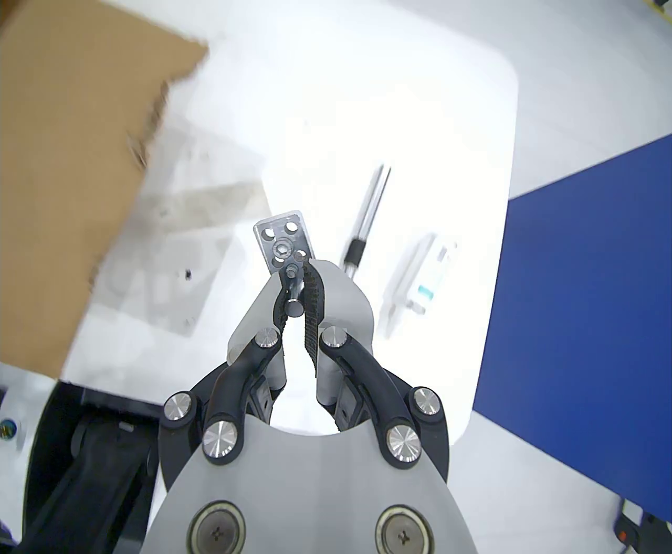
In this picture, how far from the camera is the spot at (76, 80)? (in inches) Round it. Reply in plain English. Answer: The z-distance from the camera to the spot at (76, 80) is 11 inches.
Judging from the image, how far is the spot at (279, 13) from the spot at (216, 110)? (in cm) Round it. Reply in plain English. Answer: As the crow flies, the spot at (279, 13) to the spot at (216, 110) is 17 centimeters.
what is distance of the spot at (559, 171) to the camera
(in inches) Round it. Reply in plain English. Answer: Looking through the camera, the spot at (559, 171) is about 45 inches away.
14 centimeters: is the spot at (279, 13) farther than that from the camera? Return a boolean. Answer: true
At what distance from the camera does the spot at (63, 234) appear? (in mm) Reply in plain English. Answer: The depth of the spot at (63, 234) is 268 millimeters.
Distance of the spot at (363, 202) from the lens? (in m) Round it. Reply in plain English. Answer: The camera sees the spot at (363, 202) at a depth of 0.32 meters.
